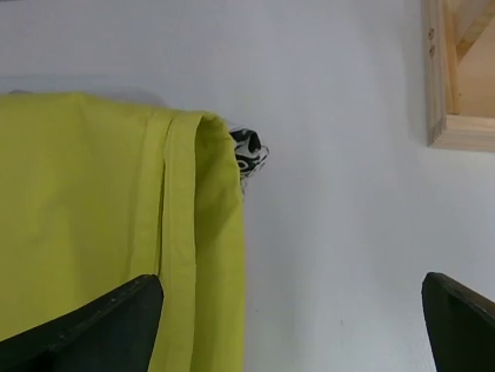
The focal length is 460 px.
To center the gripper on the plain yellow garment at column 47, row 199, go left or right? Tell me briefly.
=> Going by the photo, left.
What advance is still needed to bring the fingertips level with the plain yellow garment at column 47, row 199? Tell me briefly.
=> Something like 9.6 centimetres.
